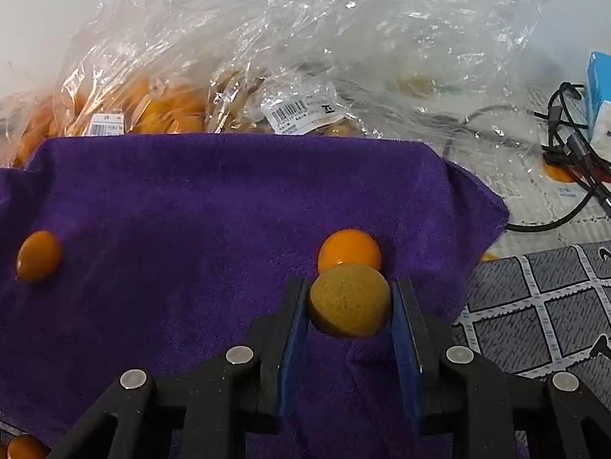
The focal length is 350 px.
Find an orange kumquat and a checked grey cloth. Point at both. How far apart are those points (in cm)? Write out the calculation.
Orange kumquat: at (350, 251), depth ≈ 16.7 cm
Checked grey cloth: at (602, 324), depth ≈ 15.1 cm
Difference across the image ≈ 14.7 cm
Depth difference = 16.7 − 15.1 = 1.6 cm
Distance = √(difference across the image² + depth difference²) = √(14.7² + 1.6²) = 14.8 cm
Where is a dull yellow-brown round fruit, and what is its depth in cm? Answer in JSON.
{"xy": [350, 300], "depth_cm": 10.4}
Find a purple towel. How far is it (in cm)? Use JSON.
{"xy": [181, 221], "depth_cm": 21.3}
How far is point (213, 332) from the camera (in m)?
0.163
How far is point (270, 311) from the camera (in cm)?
17.2
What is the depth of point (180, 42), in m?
0.270
